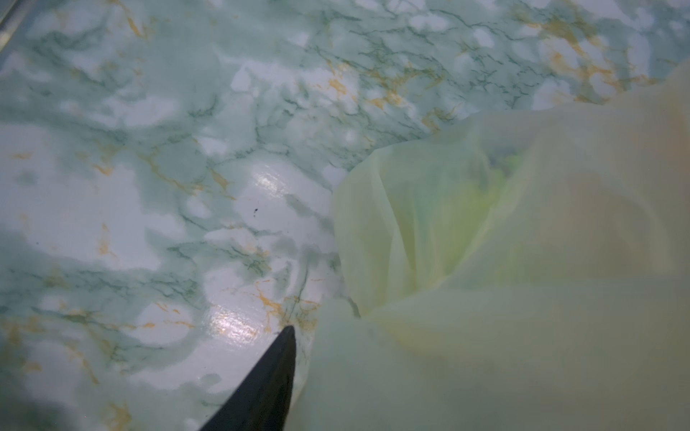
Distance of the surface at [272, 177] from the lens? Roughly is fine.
Around 157 millimeters.
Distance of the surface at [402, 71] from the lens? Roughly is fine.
Around 173 millimeters.
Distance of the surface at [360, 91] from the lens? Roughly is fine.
Around 168 millimeters.
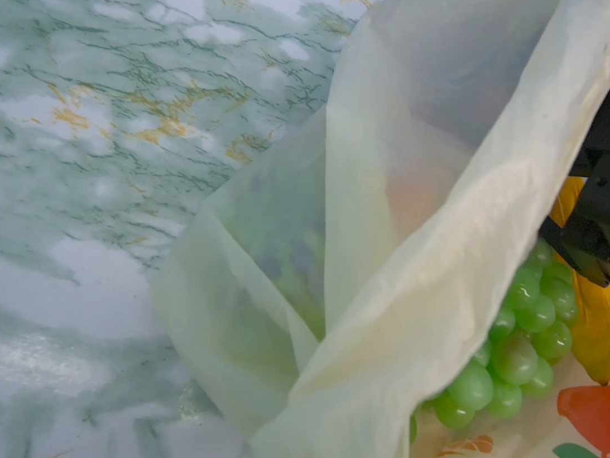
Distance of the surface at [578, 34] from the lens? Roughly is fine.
Around 83 millimeters.
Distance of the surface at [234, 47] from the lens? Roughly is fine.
Around 215 millimeters.
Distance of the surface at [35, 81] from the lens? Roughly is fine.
Around 175 millimeters.
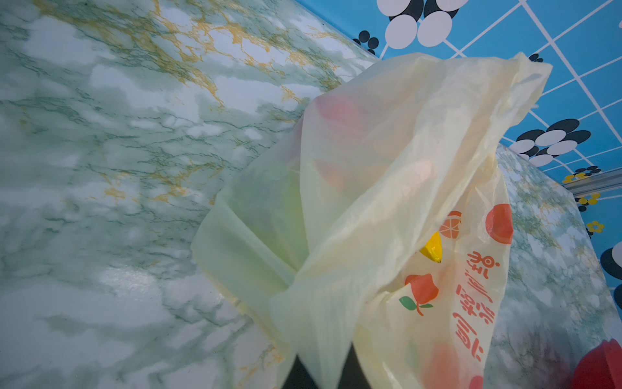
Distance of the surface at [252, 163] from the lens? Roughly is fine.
Around 220 millimeters.
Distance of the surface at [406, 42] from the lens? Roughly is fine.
Around 416 millimeters.
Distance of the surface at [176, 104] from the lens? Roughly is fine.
Around 207 millimeters.
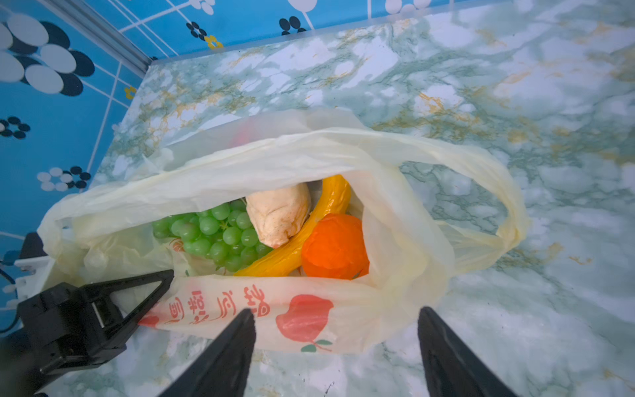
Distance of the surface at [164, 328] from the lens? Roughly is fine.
Around 232 millimeters.
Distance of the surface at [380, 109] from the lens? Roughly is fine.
Around 280 millimeters.
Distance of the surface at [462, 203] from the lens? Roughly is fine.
Around 214 millimeters.
